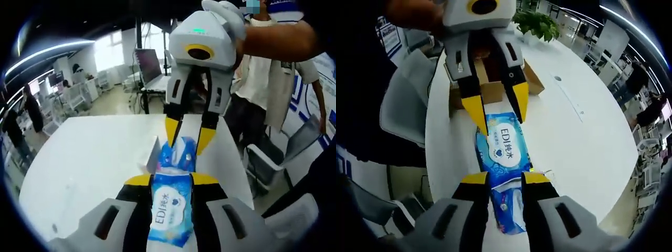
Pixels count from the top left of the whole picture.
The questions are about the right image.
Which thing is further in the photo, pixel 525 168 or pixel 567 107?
pixel 567 107

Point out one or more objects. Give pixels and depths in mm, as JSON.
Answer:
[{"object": "open cardboard shoe box", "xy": [494, 84], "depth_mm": 294}, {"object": "white tabletop", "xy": [582, 141], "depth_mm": 326}]

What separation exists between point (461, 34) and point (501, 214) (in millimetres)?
315

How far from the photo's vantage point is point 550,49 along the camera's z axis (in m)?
0.688

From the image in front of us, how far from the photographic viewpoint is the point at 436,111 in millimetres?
334

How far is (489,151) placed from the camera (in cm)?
25.4

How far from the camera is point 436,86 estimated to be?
1.275 feet

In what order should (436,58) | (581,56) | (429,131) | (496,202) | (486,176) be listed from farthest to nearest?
1. (581,56)
2. (436,58)
3. (429,131)
4. (496,202)
5. (486,176)

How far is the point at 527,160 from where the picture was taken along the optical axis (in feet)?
0.813

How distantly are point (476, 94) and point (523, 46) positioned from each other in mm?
750

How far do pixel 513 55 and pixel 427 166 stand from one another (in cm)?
33.7

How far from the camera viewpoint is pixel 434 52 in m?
1.536

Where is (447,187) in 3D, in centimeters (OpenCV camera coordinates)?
(-15.0, 16.7, 22.9)

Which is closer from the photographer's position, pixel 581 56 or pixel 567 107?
pixel 567 107

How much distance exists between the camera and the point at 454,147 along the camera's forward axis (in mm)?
283

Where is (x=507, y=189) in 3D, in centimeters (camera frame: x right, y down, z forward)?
(0.7, 14.1, 20.7)

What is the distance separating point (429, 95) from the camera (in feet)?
1.198

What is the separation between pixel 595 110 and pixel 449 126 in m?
0.643
